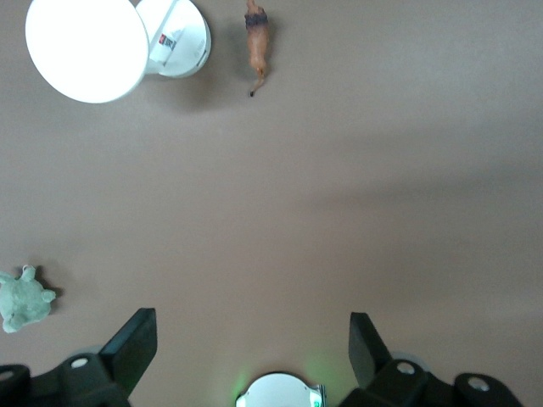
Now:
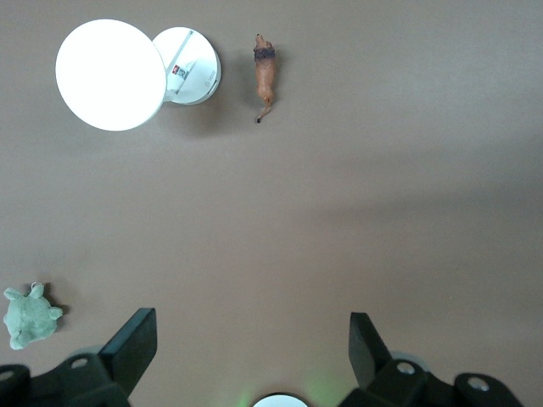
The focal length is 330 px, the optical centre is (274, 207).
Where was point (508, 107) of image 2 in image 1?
[515, 76]
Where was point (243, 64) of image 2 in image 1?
[235, 31]
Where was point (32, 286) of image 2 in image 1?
[23, 269]
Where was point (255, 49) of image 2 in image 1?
[247, 15]
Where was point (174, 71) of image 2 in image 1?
[161, 41]
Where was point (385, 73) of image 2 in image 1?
[385, 41]
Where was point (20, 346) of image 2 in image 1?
[14, 329]
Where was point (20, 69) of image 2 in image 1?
out of view
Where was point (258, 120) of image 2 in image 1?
[251, 94]
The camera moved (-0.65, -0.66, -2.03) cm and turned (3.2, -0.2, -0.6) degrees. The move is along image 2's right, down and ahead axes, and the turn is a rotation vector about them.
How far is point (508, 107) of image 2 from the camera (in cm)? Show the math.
Same point in image 1: (515, 76)
Lens distortion: small
With the camera's turn undone = (515, 76) rotated by (-3.2, 0.2, 0.6) degrees = (513, 99)
Shift in y = 99 - 107 = -8 px, too small to triangulate
Depth by eye ≈ 57.6 cm
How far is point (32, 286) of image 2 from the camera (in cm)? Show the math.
Same point in image 1: (23, 269)
Lens distortion: small
With the camera's turn undone = (23, 269) rotated by (-3.2, 0.2, 0.6) degrees = (21, 285)
Shift in x = 21 - 32 = -11 px
Pixels from centre = 21 - 274 = -253 px
Depth = (focal length × move right - pixels from centre × move ahead) / shift = (330 × (-0.65) - (-253) × (-2.03)) / (-11) = (-214.5 - 513.59) / (-11) = -728.09 / (-11) = 66.2 cm
